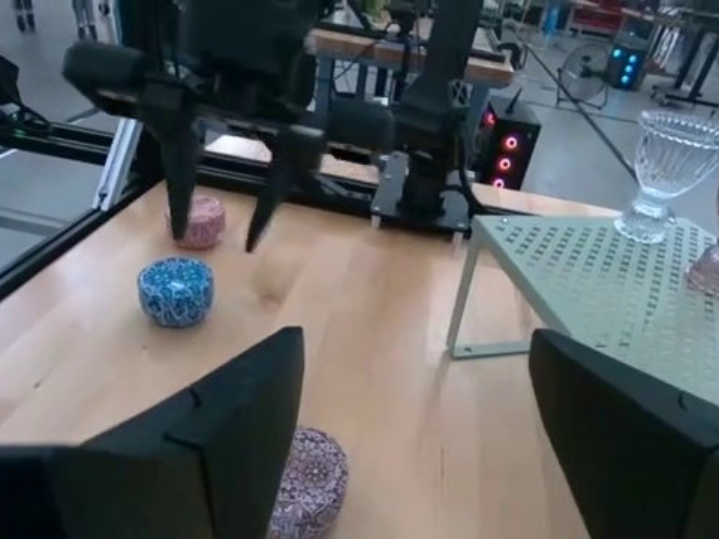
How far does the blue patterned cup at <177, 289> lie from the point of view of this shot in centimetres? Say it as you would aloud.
forty-one centimetres
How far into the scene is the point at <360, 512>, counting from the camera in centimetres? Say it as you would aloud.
thirty-one centimetres
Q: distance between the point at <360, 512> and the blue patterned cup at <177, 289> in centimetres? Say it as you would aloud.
twenty-three centimetres
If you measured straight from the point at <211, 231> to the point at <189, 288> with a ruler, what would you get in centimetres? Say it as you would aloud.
twelve centimetres
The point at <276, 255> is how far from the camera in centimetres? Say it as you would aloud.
fifty-four centimetres
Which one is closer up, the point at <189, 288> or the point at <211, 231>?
the point at <189, 288>
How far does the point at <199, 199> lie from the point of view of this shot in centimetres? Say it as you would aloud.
fifty-four centimetres
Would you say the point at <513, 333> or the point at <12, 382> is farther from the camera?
the point at <513, 333>
